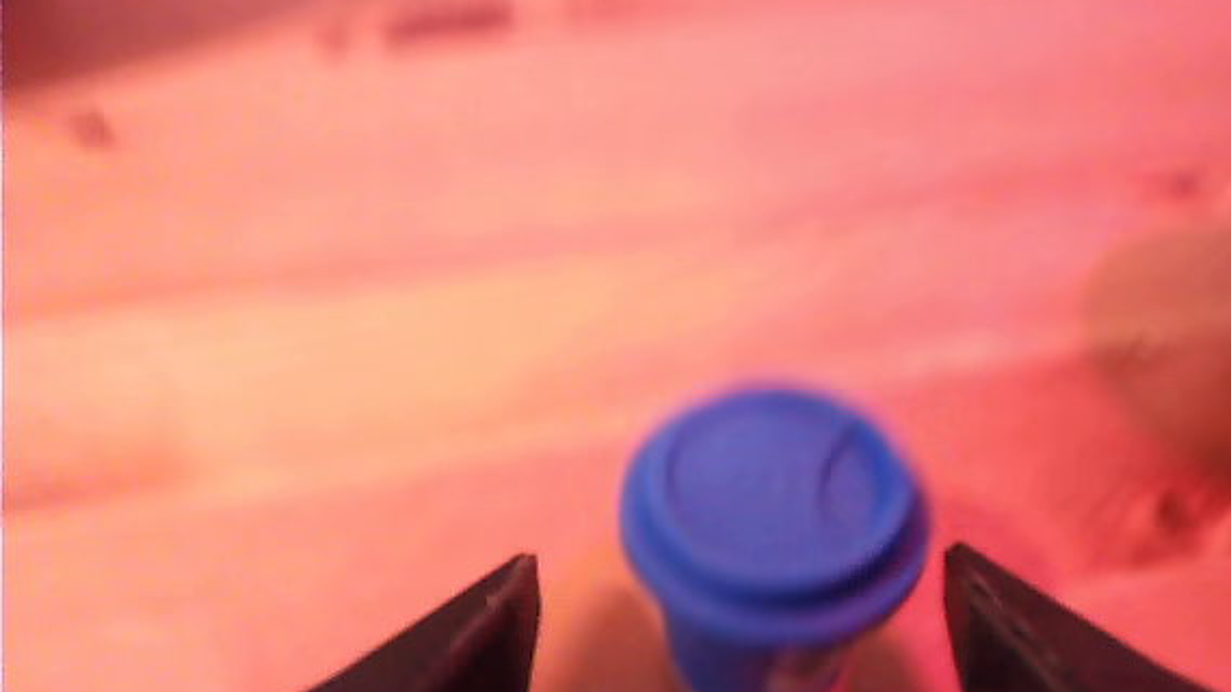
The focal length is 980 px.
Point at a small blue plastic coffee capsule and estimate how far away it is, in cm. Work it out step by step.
Location: (773, 543)
Endpoints: (657, 601), (919, 484)
Apparent span = √((919 − 657)² + (601 − 484)²) = 287 px
Actual span ≈ 3.2 cm
Depth = focal length × actual span ÷ apparent span = 980 × 3.2 ÷ 287 = 10.9 cm
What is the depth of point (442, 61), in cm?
25.4
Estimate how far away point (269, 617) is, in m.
0.144
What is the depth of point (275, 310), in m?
0.189
